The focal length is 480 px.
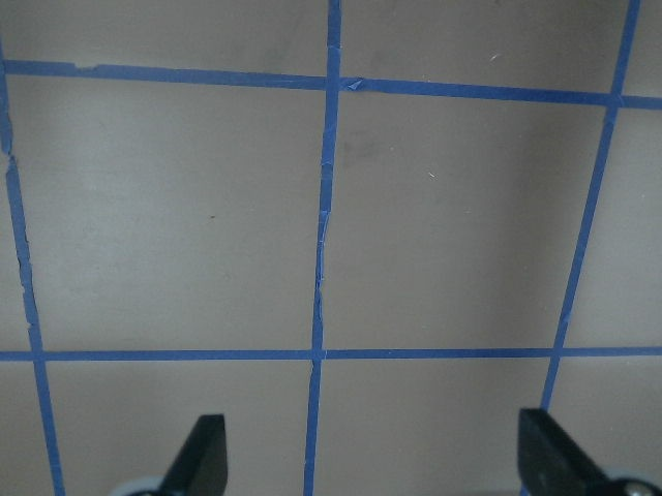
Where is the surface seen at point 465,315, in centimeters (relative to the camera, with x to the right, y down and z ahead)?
(12.4, 6.1, 44.7)

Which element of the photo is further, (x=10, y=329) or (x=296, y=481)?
(x=296, y=481)

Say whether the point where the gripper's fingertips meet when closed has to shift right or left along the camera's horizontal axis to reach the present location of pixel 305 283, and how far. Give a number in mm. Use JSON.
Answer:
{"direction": "left", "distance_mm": 36}

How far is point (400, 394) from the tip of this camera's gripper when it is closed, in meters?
0.323

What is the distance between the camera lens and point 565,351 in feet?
1.546

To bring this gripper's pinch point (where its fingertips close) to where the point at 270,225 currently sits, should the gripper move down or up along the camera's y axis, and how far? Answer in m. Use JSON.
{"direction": "up", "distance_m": 0.078}

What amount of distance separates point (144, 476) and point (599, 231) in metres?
0.488

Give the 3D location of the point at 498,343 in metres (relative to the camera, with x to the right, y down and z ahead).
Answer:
(0.159, 0.090, 0.460)

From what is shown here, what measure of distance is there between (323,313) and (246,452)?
0.165 metres

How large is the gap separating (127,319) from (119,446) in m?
0.136

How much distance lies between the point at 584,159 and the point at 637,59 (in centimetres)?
8.6

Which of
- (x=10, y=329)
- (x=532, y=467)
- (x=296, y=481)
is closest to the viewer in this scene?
(x=532, y=467)

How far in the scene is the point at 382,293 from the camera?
43.1 cm

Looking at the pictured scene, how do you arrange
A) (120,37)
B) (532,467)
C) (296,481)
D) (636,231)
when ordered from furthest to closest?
(296,481) > (636,231) > (120,37) > (532,467)

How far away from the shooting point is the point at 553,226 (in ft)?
1.400

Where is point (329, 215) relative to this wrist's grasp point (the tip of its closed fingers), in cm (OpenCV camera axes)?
(-1.5, -8.7, 24.2)

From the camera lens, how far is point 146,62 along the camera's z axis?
0.350 meters

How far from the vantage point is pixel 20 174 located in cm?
36.5

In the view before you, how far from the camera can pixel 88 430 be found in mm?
444

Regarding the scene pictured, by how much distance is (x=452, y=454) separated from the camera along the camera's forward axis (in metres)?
0.498

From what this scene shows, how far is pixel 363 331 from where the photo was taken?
44.1 cm

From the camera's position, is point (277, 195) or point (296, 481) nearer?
point (277, 195)

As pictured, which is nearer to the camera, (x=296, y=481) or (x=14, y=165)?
(x=14, y=165)

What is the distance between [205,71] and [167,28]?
0.126 feet

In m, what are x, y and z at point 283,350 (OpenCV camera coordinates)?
(-0.044, 0.092, 0.439)

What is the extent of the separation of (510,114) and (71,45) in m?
0.336

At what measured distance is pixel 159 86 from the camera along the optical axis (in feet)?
1.168
